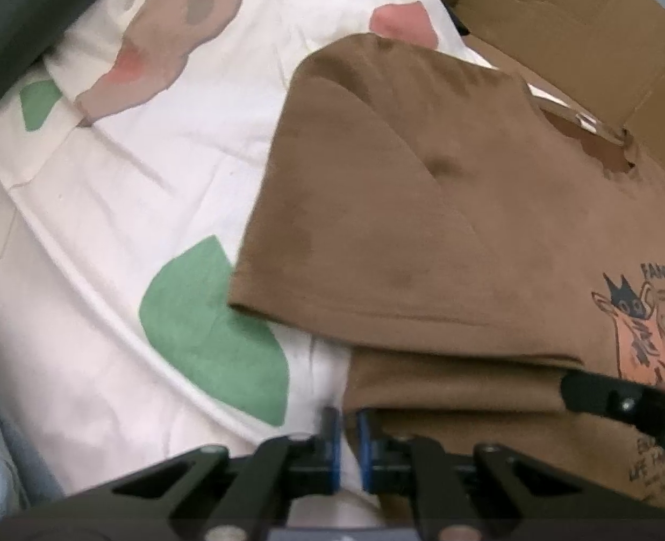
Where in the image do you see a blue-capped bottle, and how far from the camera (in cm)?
Not in the image
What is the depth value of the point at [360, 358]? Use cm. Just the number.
13.9
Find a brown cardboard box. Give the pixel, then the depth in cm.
[588, 27], 37.2 cm
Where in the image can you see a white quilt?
[95, 268]
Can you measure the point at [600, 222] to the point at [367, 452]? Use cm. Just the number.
28.1
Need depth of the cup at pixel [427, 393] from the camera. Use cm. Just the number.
Not found
